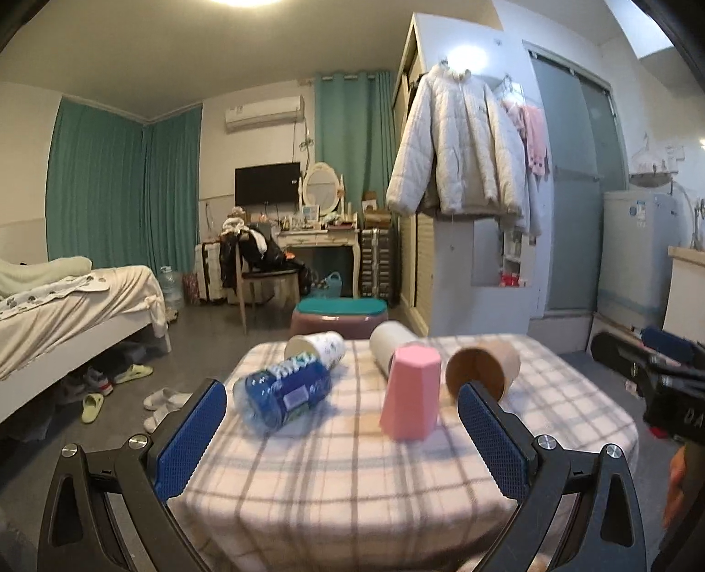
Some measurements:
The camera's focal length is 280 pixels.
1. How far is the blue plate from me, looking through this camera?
I can't answer that: there isn't a blue plate in the photo.
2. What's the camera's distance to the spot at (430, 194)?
It's about 114 cm away.
